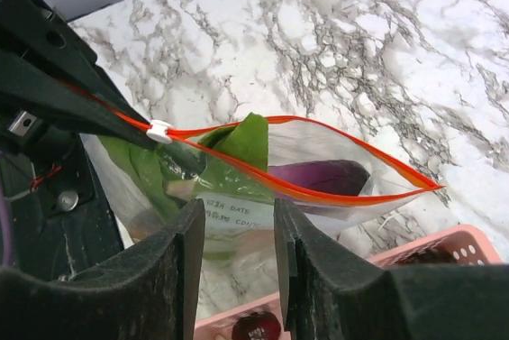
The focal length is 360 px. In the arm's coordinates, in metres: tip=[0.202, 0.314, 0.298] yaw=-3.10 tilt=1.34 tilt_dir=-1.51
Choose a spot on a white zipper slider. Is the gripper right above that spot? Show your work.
White zipper slider: pixel (157, 132)
Where the gripper would land: (272, 285)
Error right in the image: about -0.055 m
Error up in the image: about 0.061 m
Image right, in the arm's axes = (cos(yaw), sin(yaw)) = (cos(-3.10), sin(-3.10)) = (-0.999, -0.042)
Image up, in the arm's axes = (-sin(yaw), cos(yaw)) = (0.042, -0.999)
Move = error right * image right + error up * image up = -0.055 * (-0.999, -0.042) + 0.061 * (0.042, -0.999) = (0.058, -0.059) m
New position = tip + move = (0.202, 0.314) + (0.058, -0.059) = (0.260, 0.255) m
Distance to move = sqrt(0.058^2 + (-0.059)^2) = 0.083 m
Lined up (within 0.02 m)? 0.083 >= 0.02, so no
